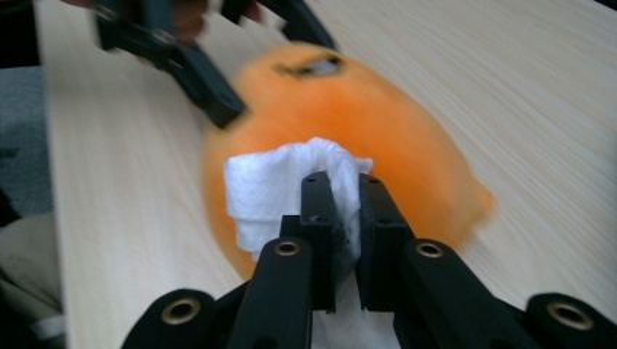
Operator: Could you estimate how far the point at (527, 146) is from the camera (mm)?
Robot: 245 mm
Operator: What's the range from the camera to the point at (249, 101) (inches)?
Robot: 5.7 in
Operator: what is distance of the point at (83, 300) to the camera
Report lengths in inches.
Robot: 6.7 in
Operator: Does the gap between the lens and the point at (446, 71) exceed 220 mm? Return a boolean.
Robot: true
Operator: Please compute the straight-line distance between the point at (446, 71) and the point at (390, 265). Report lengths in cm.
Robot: 27.8 cm
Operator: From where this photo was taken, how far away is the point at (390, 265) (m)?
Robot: 0.074 m
